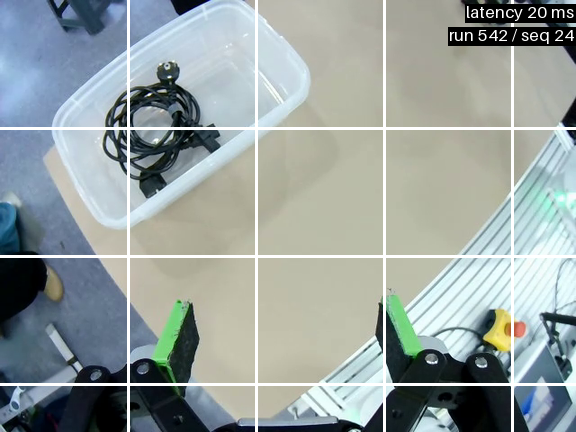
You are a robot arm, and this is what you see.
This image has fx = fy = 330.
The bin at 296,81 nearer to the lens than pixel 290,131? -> Yep
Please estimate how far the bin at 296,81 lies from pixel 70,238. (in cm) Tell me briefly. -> Looks like 139.5 cm.
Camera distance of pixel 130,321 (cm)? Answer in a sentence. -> I'd say 130.8 cm.
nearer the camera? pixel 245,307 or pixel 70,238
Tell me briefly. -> Closer: pixel 245,307
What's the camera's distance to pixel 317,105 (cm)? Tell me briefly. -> Somewhere near 50.6 cm.
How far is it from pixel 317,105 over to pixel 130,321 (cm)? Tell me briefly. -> Looks like 126.9 cm.
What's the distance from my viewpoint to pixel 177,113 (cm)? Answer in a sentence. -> It's roughly 42.3 cm from the lens.
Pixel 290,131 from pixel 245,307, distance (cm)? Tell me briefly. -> Somewhere around 27.9 cm.
